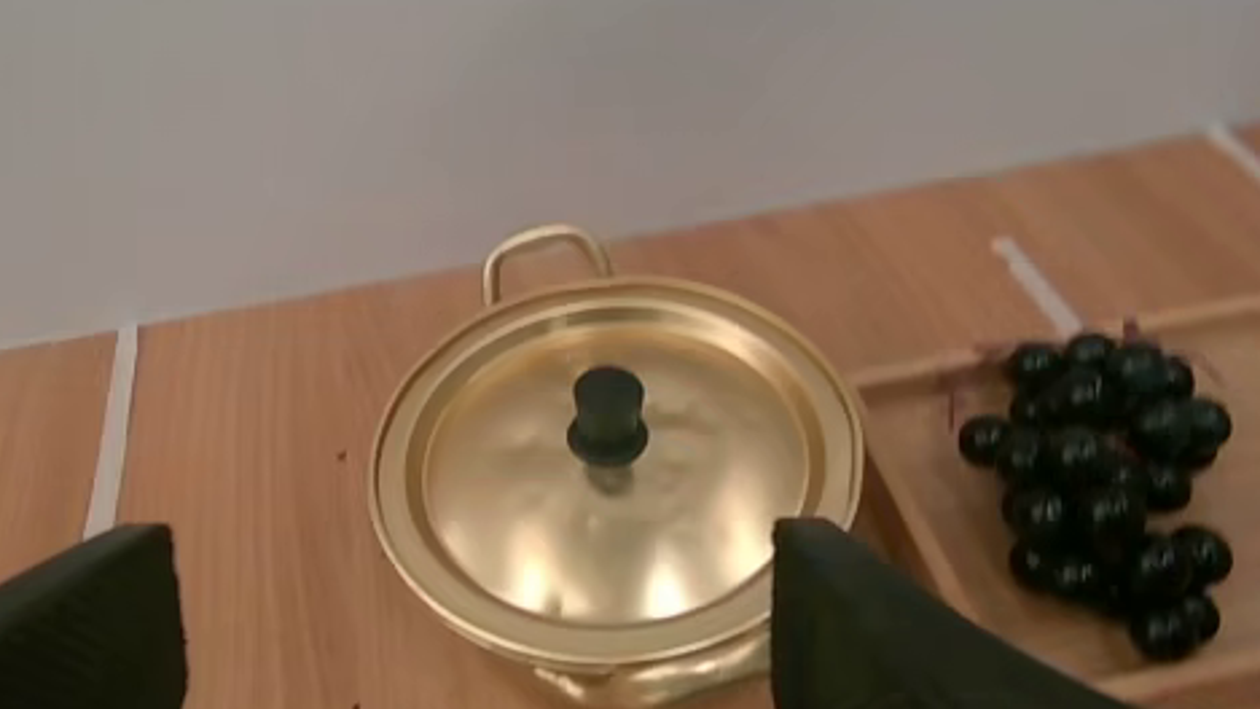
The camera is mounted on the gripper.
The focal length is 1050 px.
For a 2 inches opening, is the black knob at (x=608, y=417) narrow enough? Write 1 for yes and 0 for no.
1

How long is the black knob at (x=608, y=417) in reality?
Roughly 1.3 inches

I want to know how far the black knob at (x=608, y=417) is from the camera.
Roughly 13.3 inches

